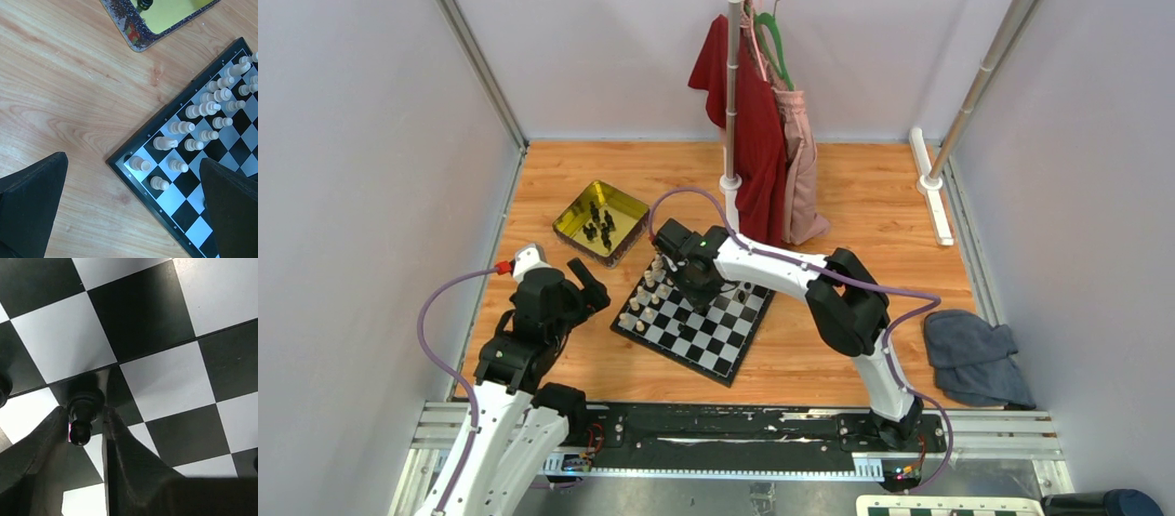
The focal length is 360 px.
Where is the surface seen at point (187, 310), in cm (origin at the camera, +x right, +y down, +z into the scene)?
(2.1, -2.8, 13.1)

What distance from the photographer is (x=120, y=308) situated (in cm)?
13.0

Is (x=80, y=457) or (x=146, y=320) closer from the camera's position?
(x=146, y=320)

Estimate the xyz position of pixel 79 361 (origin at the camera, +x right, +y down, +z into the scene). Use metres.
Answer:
(-0.020, -0.011, 0.143)

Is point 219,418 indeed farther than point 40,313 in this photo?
Yes

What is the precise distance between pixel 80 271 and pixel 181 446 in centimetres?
9.2

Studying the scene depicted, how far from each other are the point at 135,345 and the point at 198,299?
29 mm

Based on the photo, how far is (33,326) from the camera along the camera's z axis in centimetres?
13.4

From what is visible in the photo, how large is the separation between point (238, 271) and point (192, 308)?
0.76 inches

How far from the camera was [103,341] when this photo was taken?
138mm

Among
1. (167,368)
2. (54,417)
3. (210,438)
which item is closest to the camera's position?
(54,417)

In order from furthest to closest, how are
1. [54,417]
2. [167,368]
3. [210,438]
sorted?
[210,438] → [167,368] → [54,417]

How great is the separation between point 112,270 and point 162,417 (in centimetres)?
6.9

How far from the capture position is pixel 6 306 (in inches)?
5.09

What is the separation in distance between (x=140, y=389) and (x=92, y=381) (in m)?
0.020

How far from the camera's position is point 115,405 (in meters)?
0.156

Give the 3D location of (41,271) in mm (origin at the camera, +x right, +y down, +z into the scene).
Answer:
(-30, -40, 122)

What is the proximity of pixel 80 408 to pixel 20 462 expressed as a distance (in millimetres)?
62

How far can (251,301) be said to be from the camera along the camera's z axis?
130mm

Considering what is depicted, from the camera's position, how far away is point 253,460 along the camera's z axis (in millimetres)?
176

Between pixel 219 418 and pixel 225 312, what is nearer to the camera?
pixel 225 312

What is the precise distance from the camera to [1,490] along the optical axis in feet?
0.205

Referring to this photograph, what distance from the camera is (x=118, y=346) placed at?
0.458 ft
